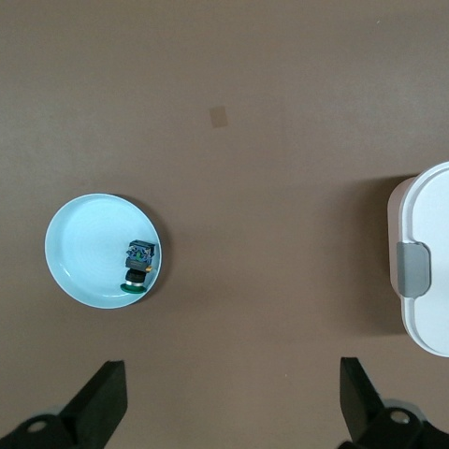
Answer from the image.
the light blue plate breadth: 18.2 cm
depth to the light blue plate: 57.7 cm
